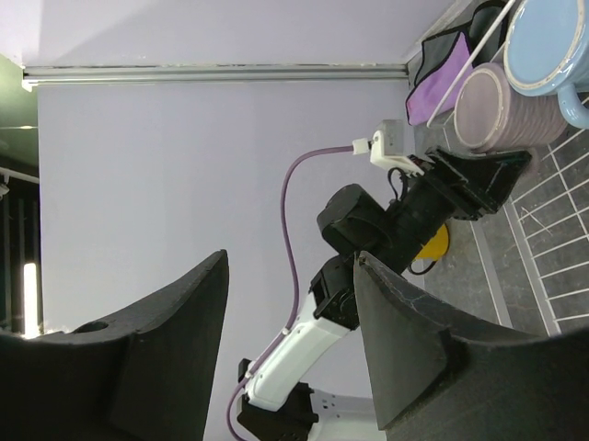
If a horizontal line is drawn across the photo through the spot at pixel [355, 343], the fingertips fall above it.
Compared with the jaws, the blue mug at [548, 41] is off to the right.
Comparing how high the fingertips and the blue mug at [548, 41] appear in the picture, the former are lower.
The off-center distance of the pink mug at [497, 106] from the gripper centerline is 220 millimeters to the right.
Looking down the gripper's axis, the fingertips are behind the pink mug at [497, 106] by 255 millimeters.
